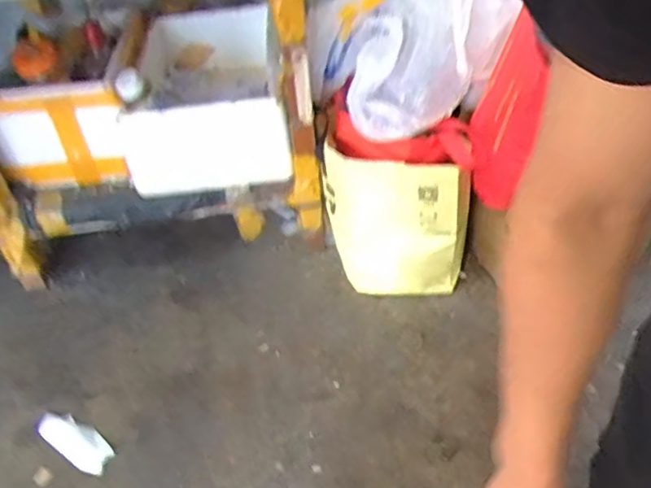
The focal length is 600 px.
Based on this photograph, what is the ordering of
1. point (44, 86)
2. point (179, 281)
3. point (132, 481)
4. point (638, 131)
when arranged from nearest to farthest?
point (638, 131), point (132, 481), point (44, 86), point (179, 281)

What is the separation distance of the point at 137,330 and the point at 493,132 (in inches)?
25.19

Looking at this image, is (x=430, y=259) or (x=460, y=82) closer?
(x=460, y=82)

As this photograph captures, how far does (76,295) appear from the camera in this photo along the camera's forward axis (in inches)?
42.13

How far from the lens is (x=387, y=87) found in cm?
85.6

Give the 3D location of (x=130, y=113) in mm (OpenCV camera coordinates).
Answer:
(-291, -195, 900)

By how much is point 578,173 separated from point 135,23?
3.090ft

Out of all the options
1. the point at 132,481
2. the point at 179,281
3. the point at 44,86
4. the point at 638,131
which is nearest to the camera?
the point at 638,131

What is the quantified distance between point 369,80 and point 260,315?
0.427 m

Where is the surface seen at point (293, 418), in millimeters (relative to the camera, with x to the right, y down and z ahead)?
(-46, 252, 872)

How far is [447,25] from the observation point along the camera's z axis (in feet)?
2.675

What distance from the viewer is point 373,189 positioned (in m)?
0.924

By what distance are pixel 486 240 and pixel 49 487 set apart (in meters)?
0.739

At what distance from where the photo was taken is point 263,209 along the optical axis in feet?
3.350

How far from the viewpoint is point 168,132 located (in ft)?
3.290

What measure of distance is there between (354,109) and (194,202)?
323mm

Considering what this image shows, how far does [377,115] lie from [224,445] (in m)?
0.517

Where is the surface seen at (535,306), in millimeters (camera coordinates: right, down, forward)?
(134, 40, 385)

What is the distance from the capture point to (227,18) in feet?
3.850

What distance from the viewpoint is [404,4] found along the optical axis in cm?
86.9

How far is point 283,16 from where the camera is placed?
2.612 ft

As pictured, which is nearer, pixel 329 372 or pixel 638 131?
pixel 638 131

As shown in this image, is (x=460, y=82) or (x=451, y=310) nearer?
(x=460, y=82)
